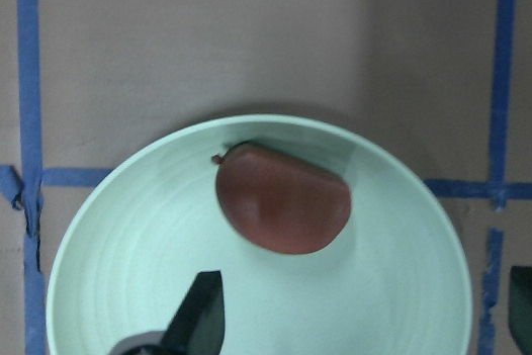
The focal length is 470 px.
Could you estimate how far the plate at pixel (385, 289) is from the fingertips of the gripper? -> 9.5cm
